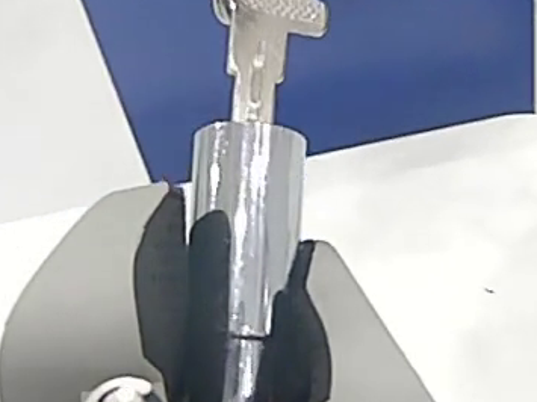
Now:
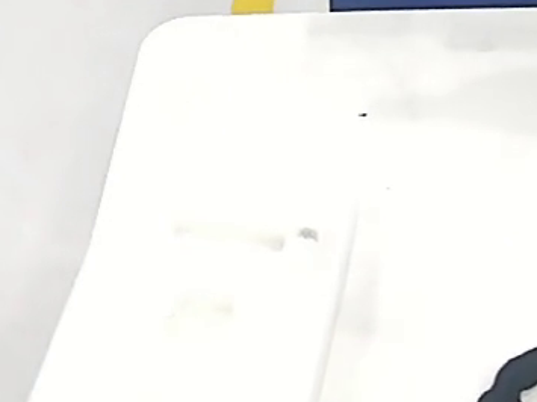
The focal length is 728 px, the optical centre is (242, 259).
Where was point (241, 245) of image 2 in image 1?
out of view
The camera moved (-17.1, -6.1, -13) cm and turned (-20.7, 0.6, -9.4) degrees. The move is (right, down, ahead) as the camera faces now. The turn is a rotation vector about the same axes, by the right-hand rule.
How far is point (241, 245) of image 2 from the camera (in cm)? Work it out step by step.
In image 1: out of view, so can't triangulate
Depth ≈ 58.3 cm
